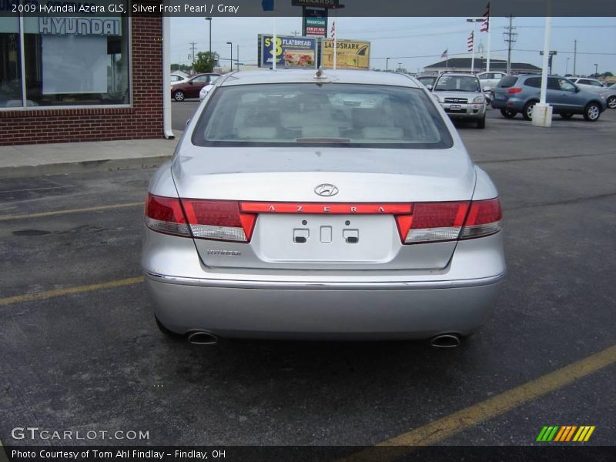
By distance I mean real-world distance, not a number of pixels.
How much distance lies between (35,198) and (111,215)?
154cm

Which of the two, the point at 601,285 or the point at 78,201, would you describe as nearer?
the point at 601,285

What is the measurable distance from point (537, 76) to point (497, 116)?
2769 mm

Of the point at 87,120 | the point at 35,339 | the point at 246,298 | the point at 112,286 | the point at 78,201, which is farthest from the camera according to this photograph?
the point at 87,120

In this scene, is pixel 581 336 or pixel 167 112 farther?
pixel 167 112

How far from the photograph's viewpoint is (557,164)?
12.9 m

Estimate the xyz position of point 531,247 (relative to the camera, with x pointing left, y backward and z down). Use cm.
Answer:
(-211, -650, 16)

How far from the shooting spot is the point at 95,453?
2930 millimetres

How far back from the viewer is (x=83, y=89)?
1345 cm

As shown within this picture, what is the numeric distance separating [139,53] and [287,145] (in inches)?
428

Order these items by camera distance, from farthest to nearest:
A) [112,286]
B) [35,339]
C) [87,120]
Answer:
1. [87,120]
2. [112,286]
3. [35,339]

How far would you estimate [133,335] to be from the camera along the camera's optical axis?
418 cm

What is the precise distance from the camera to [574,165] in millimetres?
12750

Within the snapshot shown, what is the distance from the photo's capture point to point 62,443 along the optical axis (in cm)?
299

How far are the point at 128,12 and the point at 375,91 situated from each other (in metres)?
10.5

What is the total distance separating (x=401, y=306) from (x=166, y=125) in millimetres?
11903

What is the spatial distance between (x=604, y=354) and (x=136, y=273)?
3.40 metres

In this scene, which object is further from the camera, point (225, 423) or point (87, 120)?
point (87, 120)

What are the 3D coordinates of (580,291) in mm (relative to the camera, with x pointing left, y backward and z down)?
(-2063, -5223, 458)

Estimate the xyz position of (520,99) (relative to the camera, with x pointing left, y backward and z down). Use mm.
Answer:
(-7897, -25656, -4887)

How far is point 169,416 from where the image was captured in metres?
3.22

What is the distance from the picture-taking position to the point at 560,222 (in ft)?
25.2

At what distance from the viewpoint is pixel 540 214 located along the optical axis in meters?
8.10
